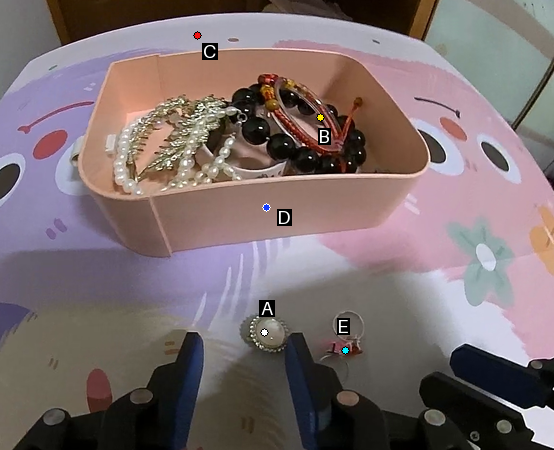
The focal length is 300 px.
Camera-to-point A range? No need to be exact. Approximately 128 millimeters
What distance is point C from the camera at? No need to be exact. Approximately 297 millimeters
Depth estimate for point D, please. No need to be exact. Approximately 128 millimeters
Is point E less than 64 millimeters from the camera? No
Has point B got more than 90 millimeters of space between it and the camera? Yes
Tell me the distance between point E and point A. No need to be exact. Approximately 39 millimeters
